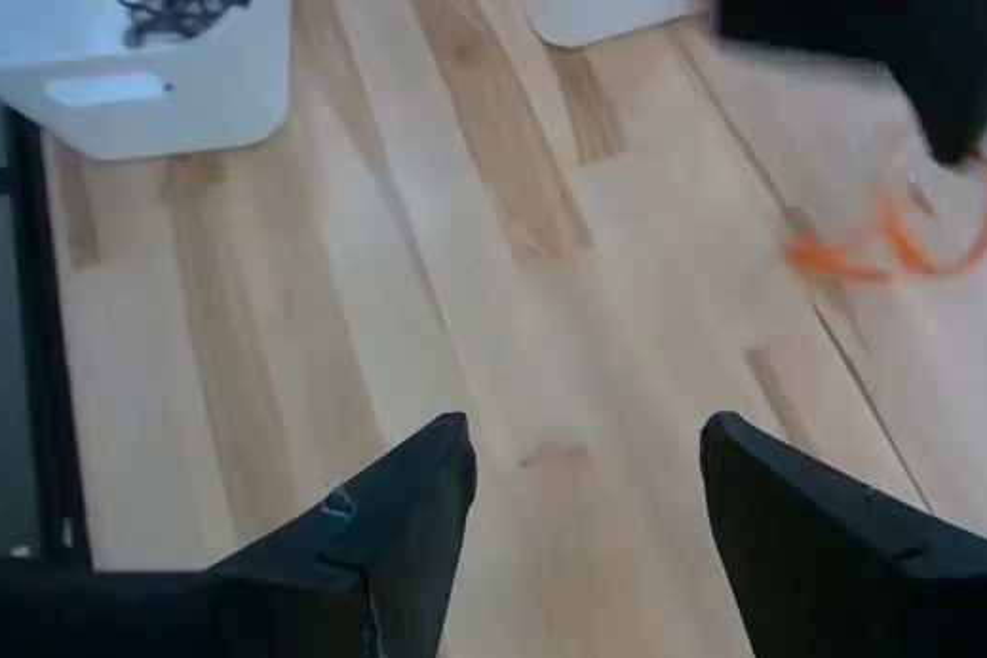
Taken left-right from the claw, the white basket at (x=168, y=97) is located 0.20 meters to the left.
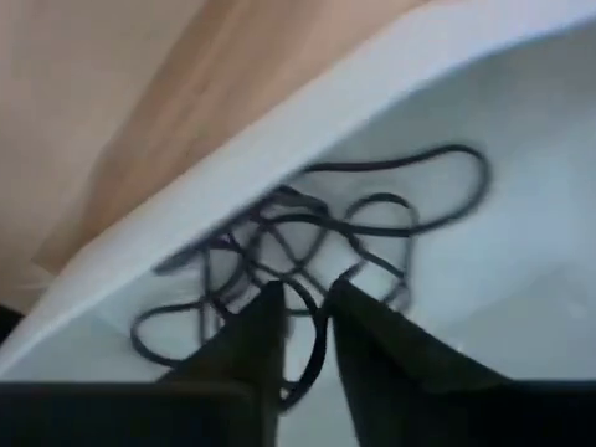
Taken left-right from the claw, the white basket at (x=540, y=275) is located 0.10 meters to the right.
